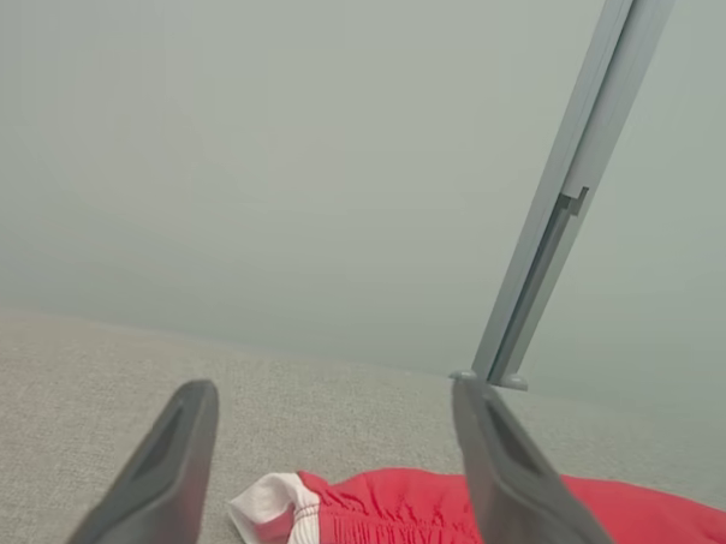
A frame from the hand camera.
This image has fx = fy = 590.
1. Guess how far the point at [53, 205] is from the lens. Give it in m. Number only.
0.648
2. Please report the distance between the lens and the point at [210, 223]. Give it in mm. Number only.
676
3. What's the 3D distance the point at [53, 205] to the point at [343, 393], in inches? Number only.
17.1
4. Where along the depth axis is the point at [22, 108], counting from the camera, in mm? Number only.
613
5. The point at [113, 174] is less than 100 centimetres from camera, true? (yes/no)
Yes.
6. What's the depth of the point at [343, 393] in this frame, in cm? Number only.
40.5
